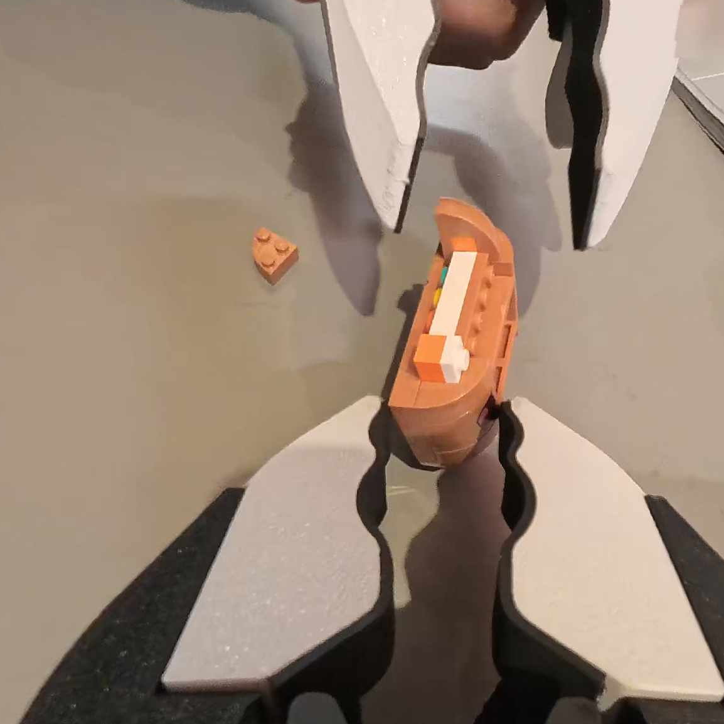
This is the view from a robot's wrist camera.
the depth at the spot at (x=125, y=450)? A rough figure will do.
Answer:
167 mm
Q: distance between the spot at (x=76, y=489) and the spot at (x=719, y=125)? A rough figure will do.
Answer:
310 mm
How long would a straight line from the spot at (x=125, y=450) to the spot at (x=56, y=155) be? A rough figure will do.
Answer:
126 mm
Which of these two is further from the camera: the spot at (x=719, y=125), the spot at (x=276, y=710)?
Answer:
The spot at (x=719, y=125)
